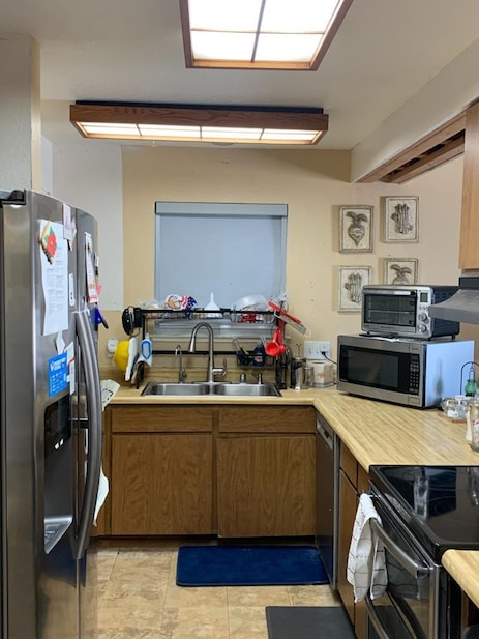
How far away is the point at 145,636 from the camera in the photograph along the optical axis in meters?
2.33

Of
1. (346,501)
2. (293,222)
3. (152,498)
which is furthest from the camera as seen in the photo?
(293,222)

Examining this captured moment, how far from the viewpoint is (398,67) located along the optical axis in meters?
2.19

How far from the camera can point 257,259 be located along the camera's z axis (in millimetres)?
3655

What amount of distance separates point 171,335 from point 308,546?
1518mm

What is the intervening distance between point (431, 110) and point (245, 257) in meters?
1.62

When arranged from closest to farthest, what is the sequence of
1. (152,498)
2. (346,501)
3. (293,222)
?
(346,501), (152,498), (293,222)

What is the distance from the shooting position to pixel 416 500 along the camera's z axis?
1.62 m

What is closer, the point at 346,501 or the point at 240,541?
the point at 346,501

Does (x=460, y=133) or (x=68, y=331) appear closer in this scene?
(x=68, y=331)

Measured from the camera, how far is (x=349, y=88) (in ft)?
7.94

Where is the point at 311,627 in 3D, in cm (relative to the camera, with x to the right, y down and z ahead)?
(32, 135, 240)

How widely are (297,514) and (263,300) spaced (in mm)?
1312

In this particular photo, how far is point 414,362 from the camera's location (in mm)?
2696

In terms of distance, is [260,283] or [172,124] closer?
[172,124]

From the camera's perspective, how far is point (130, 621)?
2.43 metres

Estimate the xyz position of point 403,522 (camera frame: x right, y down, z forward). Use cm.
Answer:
(47, 58, 156)

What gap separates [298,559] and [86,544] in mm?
1734

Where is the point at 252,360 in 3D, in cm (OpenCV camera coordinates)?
(8, 26, 348)

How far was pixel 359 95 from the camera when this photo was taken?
252 cm

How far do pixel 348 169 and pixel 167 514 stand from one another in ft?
7.98

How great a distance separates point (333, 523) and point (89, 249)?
1.76 m

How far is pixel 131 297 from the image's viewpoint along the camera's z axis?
3.56 metres
